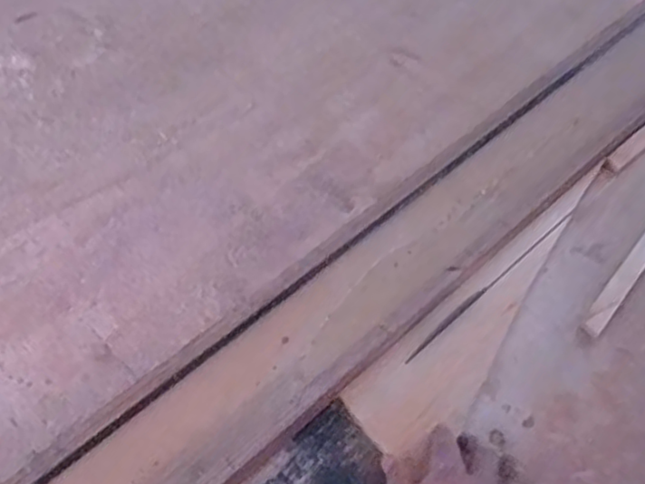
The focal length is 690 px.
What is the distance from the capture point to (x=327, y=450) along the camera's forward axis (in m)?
0.613

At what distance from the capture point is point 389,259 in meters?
0.708

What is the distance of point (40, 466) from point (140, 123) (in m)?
0.421

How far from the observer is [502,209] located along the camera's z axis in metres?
0.742

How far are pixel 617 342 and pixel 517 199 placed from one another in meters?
0.177

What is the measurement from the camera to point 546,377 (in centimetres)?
66.0

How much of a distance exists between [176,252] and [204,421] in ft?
0.640

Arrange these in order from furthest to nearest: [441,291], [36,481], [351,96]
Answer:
[351,96]
[441,291]
[36,481]

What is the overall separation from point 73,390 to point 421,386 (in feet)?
1.057

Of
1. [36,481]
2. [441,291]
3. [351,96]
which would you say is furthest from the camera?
[351,96]

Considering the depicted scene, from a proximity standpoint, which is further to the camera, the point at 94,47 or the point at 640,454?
the point at 94,47

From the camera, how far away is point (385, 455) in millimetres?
605

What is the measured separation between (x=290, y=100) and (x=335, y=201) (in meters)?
0.174

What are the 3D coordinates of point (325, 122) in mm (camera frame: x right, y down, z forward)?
(4, -146, 848)

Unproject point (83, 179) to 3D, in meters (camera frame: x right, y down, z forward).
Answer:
(-0.268, -0.071, 0.777)

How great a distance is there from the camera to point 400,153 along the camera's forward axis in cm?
82.2

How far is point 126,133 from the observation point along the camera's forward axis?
82.2cm

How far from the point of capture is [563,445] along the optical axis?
0.620 metres

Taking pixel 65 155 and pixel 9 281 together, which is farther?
pixel 65 155

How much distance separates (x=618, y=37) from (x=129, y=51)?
24.76 inches

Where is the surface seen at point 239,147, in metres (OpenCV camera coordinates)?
(-0.098, -0.112, 0.820)

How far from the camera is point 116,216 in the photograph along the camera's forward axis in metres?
0.753

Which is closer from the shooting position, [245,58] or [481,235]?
[481,235]
